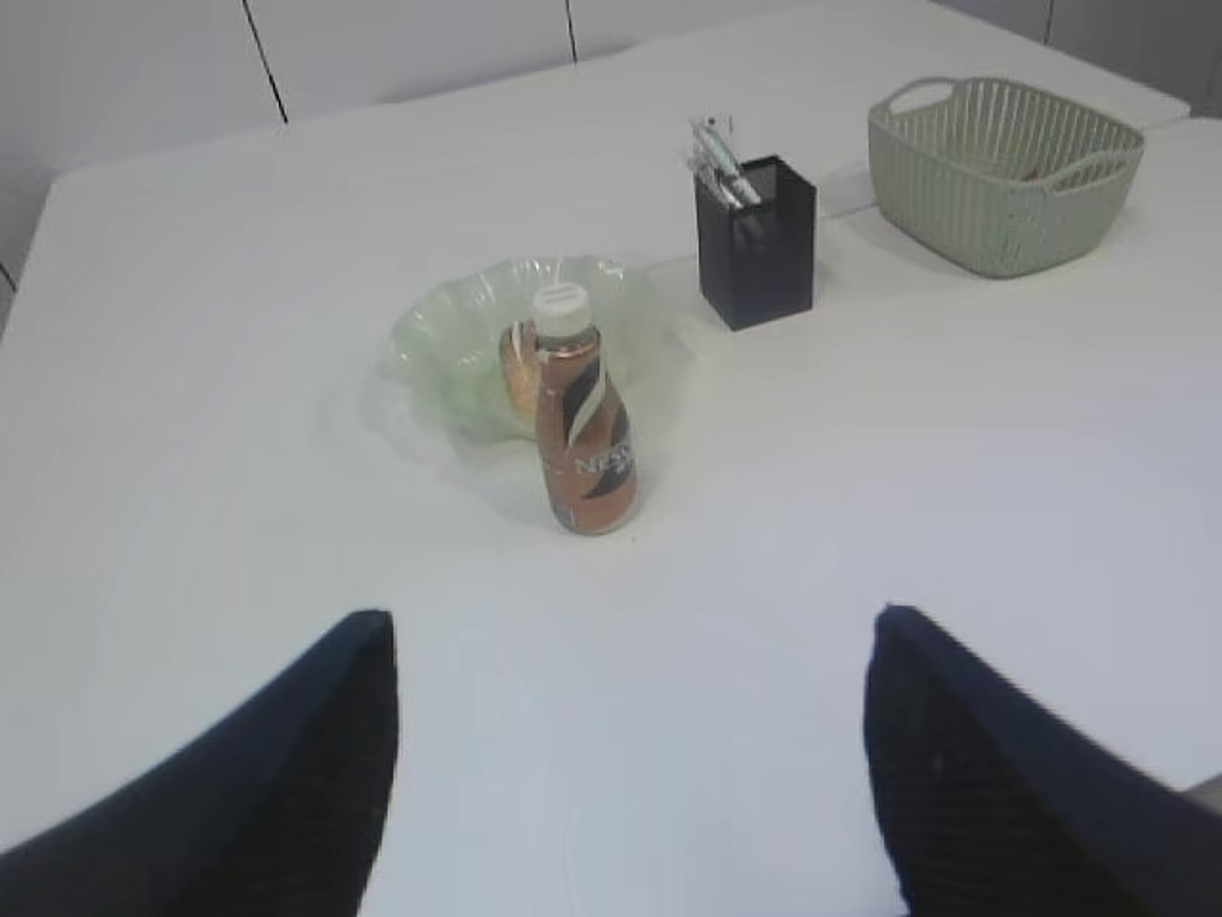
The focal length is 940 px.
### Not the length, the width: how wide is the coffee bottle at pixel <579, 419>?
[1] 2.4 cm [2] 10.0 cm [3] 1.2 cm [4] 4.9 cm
4

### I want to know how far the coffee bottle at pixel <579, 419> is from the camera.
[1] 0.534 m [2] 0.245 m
1

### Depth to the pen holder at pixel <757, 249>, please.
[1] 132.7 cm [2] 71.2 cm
2

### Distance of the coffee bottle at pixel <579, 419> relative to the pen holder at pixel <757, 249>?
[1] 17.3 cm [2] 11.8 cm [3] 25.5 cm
3

